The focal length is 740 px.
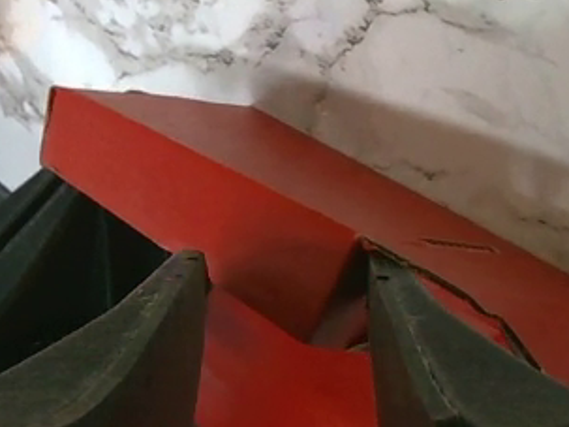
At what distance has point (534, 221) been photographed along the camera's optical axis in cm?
19.2

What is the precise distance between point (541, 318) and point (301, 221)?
53 millimetres

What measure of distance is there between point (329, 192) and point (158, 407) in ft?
0.286

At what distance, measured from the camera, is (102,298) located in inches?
9.52

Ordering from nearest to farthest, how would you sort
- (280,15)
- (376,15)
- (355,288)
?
(355,288)
(376,15)
(280,15)

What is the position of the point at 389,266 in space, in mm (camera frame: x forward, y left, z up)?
(132, -19, -9)

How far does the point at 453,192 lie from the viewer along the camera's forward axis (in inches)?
8.30

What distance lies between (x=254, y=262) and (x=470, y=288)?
1.80 inches

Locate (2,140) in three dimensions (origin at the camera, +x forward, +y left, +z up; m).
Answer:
(0.539, 0.204, 0.054)

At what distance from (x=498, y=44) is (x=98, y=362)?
0.132 m

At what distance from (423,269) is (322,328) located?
2.4 cm

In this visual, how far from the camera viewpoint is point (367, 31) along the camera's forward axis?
21.4 cm

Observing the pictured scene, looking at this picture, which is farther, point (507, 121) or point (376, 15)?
point (376, 15)

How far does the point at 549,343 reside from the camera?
0.140m

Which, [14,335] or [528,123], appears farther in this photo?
[14,335]

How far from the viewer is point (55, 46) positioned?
400mm

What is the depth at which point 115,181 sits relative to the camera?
19.6 centimetres

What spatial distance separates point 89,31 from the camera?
361 mm

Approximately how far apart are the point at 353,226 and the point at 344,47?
3.60 inches

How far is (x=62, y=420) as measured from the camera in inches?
2.79

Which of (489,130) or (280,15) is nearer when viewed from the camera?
(489,130)

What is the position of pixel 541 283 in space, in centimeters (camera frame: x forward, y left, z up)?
(17.4, -6.1, -1.6)

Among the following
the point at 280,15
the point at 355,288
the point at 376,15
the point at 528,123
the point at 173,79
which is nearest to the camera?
the point at 355,288
